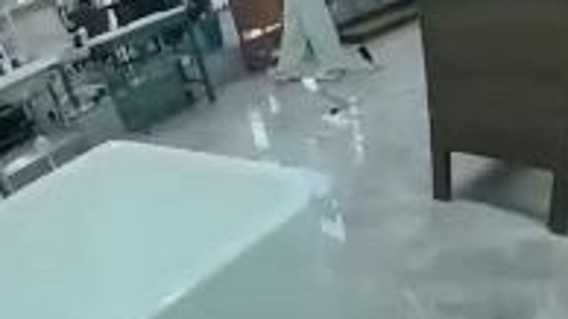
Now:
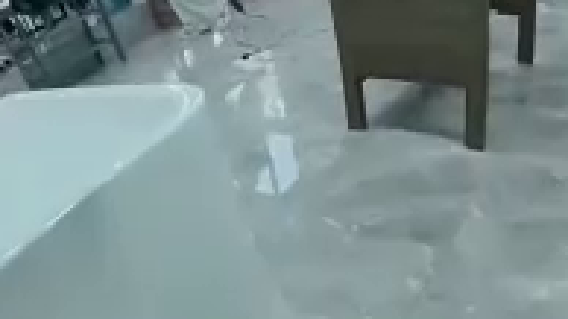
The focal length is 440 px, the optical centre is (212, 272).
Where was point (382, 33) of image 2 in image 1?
[476, 113]
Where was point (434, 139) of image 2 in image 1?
[518, 218]
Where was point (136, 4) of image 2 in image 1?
[228, 46]
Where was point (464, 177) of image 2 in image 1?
[544, 262]
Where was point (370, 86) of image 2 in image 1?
[458, 158]
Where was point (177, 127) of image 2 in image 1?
[286, 218]
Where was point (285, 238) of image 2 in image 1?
[361, 306]
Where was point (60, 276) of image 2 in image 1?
out of view
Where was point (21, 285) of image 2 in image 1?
out of view
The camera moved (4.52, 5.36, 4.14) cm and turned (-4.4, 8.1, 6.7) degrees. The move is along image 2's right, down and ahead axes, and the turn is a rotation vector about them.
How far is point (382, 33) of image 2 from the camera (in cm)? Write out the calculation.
In image 1: (476, 113)
Lens distortion: too large to triangulate
Depth ≈ 114.9 cm
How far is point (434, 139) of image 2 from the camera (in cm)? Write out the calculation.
In image 1: (518, 218)
Lens distortion: too large to triangulate
Depth ≈ 129.8 cm
